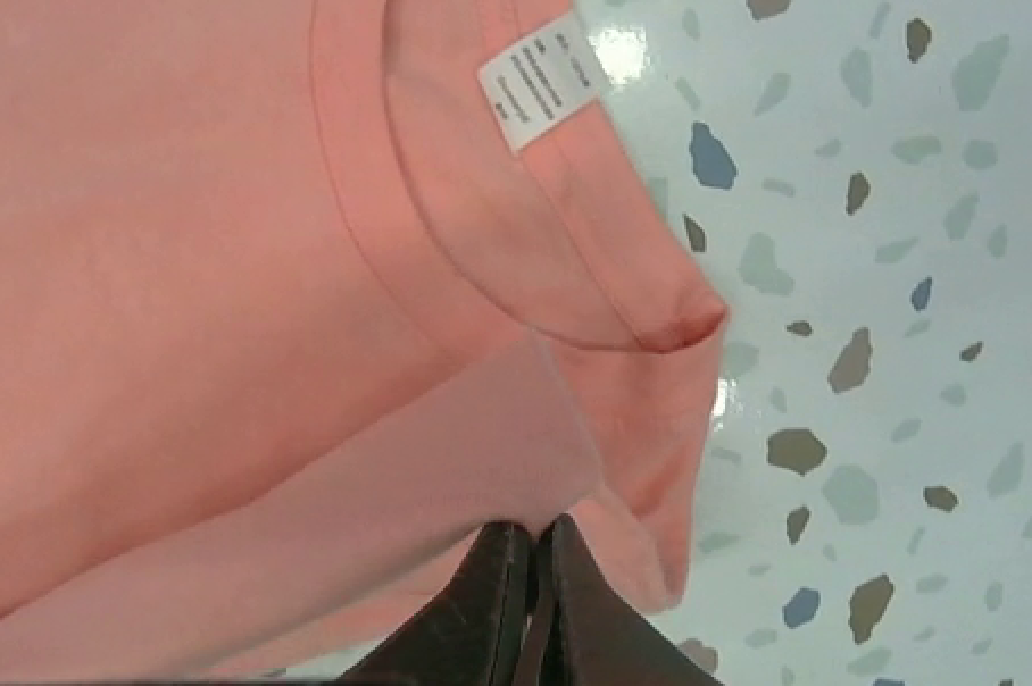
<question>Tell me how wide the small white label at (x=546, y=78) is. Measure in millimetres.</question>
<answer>Around 33 mm, I'd say.</answer>
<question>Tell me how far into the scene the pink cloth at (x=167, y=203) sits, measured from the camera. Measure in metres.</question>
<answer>About 0.256 m.</answer>
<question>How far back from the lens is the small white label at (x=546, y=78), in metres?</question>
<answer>It's 0.261 m away.</answer>
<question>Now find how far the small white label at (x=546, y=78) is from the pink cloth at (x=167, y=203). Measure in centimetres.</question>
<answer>I get 11.6 cm.</answer>
